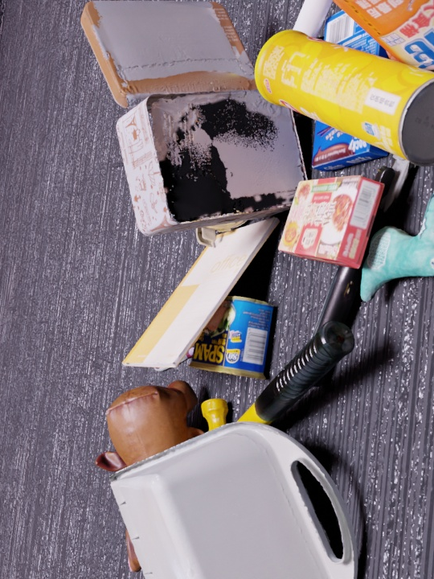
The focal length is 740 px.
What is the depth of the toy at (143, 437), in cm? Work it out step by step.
Edge pixels: (197, 398), (127, 551)
True span ≈ 19.5 cm
Span in the image = √((197 - 127)² + (551 - 398)²) = 168 px
Distance from the camera = focal length × true span / span in the image = 740 × 19.5 / 168 = 85.9 cm
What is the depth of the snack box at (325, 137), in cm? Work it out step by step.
Edge pixels: (341, 10), (341, 168)
True span ≈ 15.2 cm
Span in the image = 168 - 10 = 158 px
Distance from the camera = focal length × true span / span in the image = 740 × 15.2 / 158 = 71.2 cm
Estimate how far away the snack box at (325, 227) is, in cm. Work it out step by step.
Edge pixels: (350, 175), (323, 261)
True span ≈ 8.4 cm
Span in the image = √((350 - 323)² + (261 - 175)²) = 90 px
Distance from the camera = focal length × true span / span in the image = 740 × 8.4 / 90 = 69.1 cm
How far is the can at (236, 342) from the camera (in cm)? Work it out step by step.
Edge pixels: (189, 351), (266, 364)
True span ≈ 8.7 cm
Span in the image = √((266 - 189)² + (364 - 351)²) = 78 px
Distance from the camera = focal length × true span / span in the image = 740 × 8.7 / 78 = 82.5 cm
